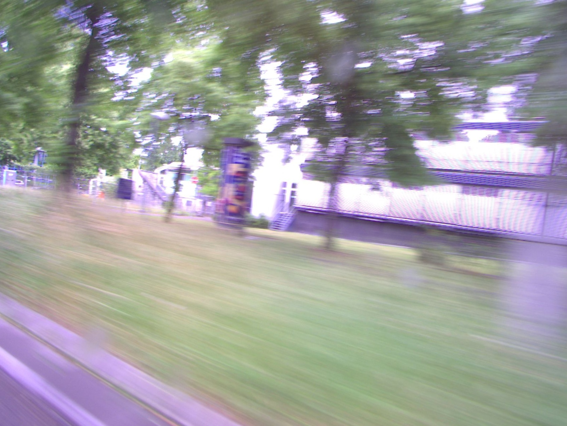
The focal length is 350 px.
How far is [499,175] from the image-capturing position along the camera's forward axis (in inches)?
1061

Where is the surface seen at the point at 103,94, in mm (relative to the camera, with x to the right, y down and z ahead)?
(-2565, -1623, 5139)

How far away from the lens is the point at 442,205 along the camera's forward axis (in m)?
24.4

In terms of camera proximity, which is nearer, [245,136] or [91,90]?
[91,90]

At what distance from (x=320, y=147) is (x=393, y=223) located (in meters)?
14.2

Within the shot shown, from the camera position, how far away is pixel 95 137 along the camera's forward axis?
94.2 ft

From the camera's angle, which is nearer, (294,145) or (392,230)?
(294,145)

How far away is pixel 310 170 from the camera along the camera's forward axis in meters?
15.9

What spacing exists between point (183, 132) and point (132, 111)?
996cm

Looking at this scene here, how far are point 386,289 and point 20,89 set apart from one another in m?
14.0

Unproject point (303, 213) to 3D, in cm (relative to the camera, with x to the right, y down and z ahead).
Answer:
(176, 6, 2987)

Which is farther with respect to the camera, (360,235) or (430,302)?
(360,235)

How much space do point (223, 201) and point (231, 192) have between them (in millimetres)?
530

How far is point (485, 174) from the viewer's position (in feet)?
78.3

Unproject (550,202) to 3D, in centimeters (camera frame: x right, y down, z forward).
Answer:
(263, -10, 336)

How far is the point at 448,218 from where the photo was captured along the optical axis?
2416 centimetres

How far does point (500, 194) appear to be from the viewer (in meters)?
22.9

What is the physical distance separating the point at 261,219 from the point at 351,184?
7.94m

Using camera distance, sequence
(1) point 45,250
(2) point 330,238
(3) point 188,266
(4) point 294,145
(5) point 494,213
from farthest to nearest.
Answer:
(5) point 494,213 → (2) point 330,238 → (4) point 294,145 → (3) point 188,266 → (1) point 45,250

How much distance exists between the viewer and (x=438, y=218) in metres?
24.5

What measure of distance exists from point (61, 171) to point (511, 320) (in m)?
7.14

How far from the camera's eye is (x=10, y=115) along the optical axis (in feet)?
41.7

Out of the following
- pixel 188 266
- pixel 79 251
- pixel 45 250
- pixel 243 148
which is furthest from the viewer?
pixel 243 148
